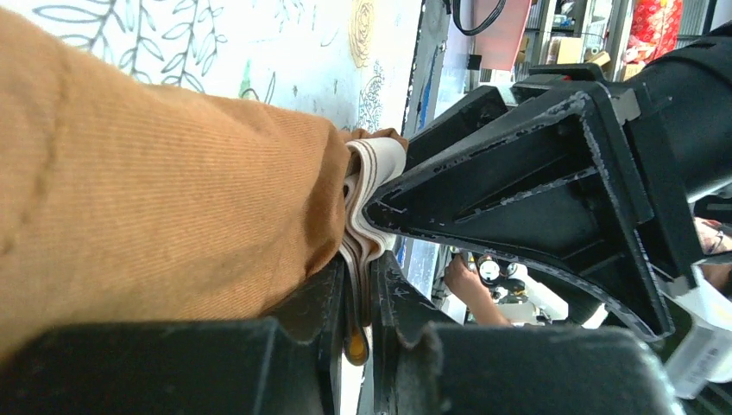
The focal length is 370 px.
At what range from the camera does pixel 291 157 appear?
0.294ft

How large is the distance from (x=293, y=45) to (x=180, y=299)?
0.07m

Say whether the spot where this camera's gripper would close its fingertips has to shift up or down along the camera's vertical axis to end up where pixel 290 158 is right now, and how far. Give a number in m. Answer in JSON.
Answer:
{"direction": "up", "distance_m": 0.031}

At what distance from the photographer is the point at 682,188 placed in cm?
12.6

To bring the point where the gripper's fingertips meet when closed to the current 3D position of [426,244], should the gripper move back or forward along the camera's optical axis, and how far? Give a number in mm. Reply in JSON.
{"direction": "forward", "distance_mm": 394}

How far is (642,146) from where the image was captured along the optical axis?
120 mm

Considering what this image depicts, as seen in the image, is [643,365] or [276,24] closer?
[643,365]

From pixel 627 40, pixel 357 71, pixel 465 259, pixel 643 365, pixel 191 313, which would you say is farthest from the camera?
pixel 627 40

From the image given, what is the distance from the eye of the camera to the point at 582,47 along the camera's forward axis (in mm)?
3422

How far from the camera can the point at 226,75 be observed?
0.261 ft

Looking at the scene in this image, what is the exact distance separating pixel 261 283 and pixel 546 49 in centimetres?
407.2

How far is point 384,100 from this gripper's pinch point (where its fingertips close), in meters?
0.10

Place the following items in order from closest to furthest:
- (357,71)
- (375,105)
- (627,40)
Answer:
1. (357,71)
2. (375,105)
3. (627,40)

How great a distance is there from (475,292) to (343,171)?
97.7cm

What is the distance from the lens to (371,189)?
12.6cm

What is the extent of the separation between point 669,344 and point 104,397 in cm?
21.7

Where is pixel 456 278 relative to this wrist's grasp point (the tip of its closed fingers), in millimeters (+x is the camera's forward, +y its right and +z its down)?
(896, 251, 170)

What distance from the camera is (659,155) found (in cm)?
12.2

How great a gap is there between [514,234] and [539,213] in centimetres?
1.2

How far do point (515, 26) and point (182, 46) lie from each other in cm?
72.7

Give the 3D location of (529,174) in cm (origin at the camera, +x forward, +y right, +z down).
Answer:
(12.9, 5.6, -1.3)

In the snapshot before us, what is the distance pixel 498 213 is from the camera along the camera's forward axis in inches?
5.31

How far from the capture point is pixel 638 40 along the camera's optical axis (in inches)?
132.79

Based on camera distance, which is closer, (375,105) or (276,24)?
(276,24)

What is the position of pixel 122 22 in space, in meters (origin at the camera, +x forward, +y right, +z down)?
(0.056, -0.037, -0.029)

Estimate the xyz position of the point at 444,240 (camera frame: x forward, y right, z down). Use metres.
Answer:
(0.138, 0.029, 0.011)

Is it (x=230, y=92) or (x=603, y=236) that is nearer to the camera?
(x=230, y=92)
